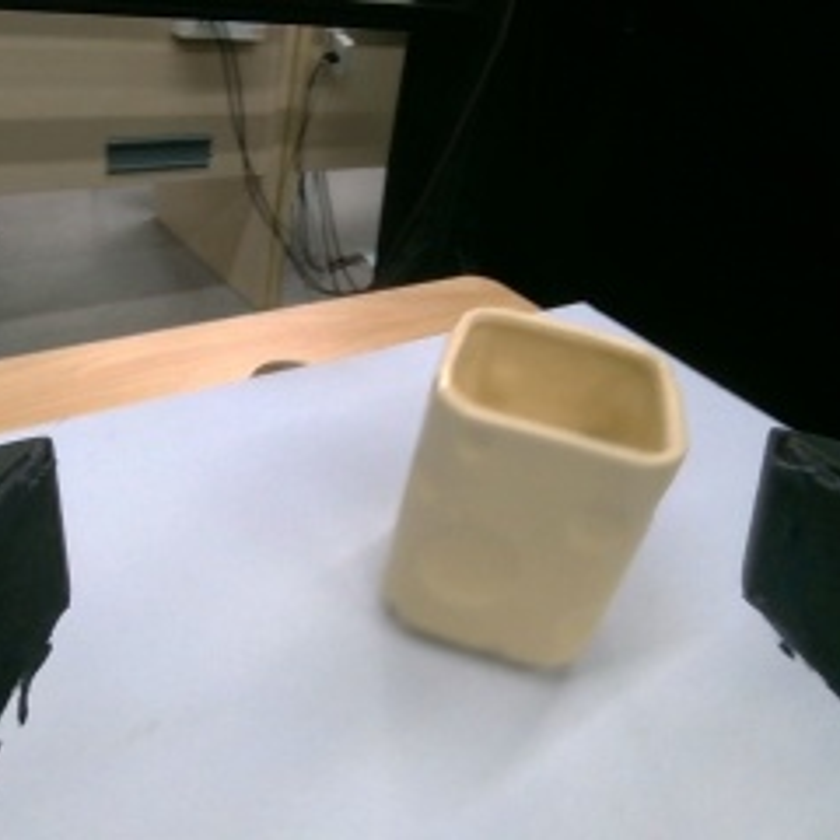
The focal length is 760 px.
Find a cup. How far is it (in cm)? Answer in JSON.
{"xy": [537, 488], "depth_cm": 24.3}
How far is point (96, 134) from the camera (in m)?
1.358
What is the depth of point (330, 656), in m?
0.288
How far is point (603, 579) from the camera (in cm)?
25.8
